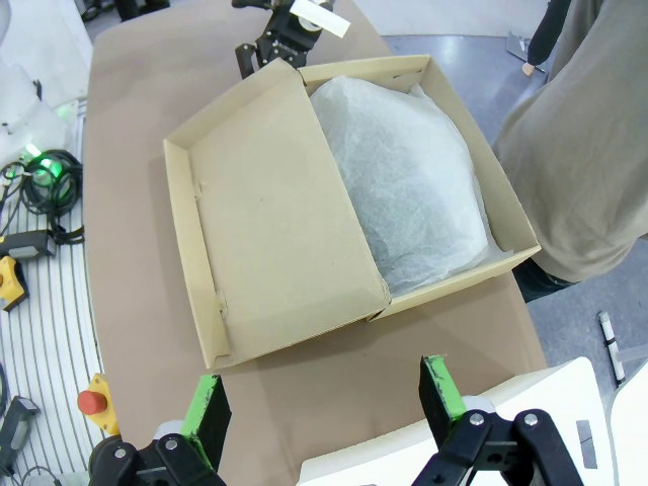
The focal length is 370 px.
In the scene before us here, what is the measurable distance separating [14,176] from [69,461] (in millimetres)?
572

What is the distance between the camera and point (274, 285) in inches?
15.94

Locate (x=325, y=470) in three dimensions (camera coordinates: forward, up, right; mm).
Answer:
(315, -215, 1)

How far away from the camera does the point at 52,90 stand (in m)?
1.495

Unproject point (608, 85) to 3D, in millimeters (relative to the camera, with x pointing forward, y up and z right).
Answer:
(339, 216, 371)

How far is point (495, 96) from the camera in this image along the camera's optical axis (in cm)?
191.4

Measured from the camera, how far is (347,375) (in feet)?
1.426

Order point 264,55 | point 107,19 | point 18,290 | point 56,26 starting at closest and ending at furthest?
point 264,55, point 18,290, point 56,26, point 107,19

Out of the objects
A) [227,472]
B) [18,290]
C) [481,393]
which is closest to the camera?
[227,472]

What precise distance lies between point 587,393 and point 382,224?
319 mm

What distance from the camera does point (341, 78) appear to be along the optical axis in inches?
18.59

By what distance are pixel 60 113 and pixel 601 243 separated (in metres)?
1.180

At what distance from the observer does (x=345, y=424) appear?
1.352ft

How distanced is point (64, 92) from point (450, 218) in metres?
2.171

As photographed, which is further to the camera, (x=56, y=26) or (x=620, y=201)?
(x=56, y=26)

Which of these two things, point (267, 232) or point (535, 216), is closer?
point (267, 232)

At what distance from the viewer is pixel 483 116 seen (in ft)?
6.005

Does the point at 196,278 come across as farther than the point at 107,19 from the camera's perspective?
No

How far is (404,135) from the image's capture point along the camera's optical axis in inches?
17.83

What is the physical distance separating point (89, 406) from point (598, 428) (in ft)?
2.194

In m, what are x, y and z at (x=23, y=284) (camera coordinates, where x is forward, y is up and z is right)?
(0.552, -0.067, -0.598)

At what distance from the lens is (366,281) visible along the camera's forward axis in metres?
0.359

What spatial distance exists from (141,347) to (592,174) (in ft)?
2.185
